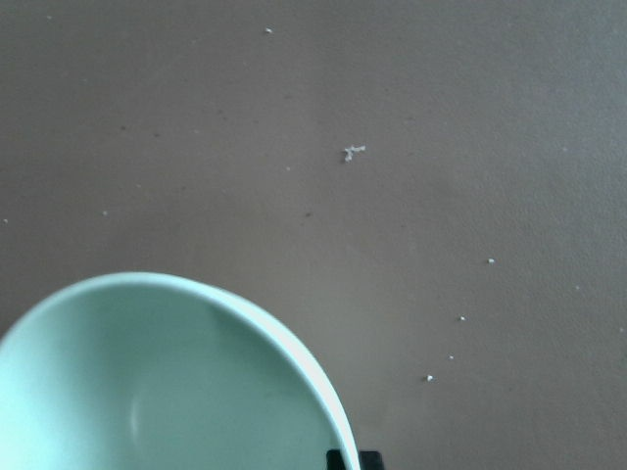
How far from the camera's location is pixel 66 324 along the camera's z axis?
176 mm

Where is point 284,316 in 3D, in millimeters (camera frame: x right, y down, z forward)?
(-12, 35, 188)

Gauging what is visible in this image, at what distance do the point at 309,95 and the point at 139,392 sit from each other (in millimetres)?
141

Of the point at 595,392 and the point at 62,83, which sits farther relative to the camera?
the point at 62,83

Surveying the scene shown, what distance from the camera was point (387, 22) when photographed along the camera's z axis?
17.4 centimetres

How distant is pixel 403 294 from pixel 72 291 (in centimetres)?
13.0

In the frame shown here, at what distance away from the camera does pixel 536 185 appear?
0.545 feet

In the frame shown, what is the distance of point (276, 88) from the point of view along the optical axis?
0.603 feet

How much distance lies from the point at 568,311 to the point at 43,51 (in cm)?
24.6

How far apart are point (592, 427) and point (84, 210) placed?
22.5 centimetres

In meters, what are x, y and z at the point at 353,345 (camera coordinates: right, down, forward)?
(0.015, 0.045, 0.183)

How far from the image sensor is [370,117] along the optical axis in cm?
17.7

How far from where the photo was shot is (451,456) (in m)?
0.177

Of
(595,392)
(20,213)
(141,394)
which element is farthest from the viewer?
(20,213)

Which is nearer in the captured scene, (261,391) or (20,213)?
(261,391)

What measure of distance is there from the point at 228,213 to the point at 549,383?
141mm

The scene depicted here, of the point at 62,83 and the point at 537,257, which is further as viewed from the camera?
the point at 62,83

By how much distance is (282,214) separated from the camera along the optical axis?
0.610 ft

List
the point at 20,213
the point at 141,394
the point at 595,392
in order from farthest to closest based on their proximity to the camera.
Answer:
the point at 20,213, the point at 141,394, the point at 595,392

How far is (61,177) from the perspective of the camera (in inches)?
8.11

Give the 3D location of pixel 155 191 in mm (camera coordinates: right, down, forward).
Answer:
(-69, -18, 197)

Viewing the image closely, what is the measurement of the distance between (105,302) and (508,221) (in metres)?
0.157

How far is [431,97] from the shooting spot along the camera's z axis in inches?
6.77
